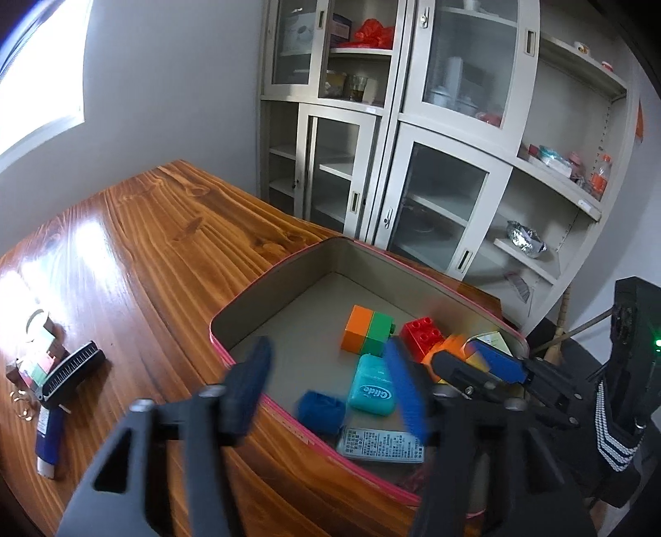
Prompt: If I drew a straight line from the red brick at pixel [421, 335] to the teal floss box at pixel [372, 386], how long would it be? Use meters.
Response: 0.073

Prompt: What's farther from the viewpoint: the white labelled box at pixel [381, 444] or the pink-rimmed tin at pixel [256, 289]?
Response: pink-rimmed tin

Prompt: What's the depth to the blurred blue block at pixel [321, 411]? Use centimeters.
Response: 16.0

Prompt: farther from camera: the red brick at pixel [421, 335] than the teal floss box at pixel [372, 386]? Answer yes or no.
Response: yes

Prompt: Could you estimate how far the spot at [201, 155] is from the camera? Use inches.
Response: 45.0

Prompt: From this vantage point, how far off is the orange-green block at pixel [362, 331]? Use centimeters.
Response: 21.5

